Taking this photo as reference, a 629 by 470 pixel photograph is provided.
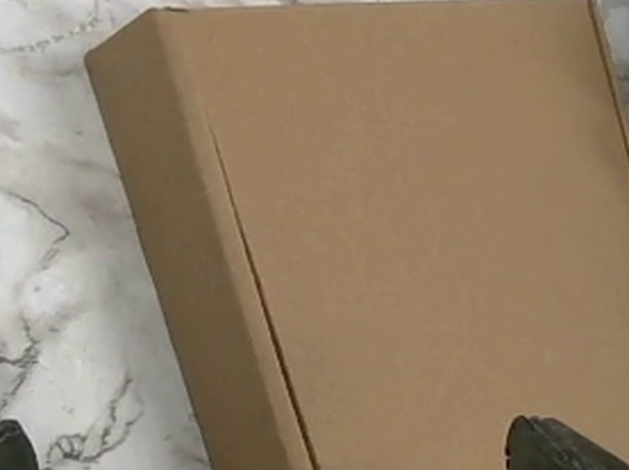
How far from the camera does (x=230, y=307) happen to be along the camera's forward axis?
0.633 ft

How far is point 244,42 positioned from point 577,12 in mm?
162

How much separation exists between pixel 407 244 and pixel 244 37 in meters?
0.07

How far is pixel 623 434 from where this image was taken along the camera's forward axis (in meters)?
0.28

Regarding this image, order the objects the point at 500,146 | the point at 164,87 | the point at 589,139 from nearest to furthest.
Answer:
the point at 164,87
the point at 500,146
the point at 589,139

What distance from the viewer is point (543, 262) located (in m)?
0.27

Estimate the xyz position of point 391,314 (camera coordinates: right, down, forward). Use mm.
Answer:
(19, 20, 218)

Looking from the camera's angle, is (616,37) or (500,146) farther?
(616,37)

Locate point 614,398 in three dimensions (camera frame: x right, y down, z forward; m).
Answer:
(0.097, 0.053, 0.284)

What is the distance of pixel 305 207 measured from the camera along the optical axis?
0.21 m

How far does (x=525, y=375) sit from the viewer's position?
0.25m

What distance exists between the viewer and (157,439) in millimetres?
203

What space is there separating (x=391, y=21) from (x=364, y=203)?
0.06 meters

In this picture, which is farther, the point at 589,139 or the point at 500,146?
the point at 589,139

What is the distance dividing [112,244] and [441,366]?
0.288 feet

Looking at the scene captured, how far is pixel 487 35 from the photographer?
0.28 m

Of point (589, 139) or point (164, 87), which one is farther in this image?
point (589, 139)

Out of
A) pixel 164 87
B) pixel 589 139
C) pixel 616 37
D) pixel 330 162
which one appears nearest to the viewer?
pixel 164 87

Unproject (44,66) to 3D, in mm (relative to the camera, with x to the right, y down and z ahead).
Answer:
(-61, -37, 204)

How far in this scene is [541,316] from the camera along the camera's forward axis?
0.26 m

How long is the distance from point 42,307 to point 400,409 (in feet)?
0.28

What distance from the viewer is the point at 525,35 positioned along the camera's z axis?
0.29 m

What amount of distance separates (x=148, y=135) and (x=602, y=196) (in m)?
0.17
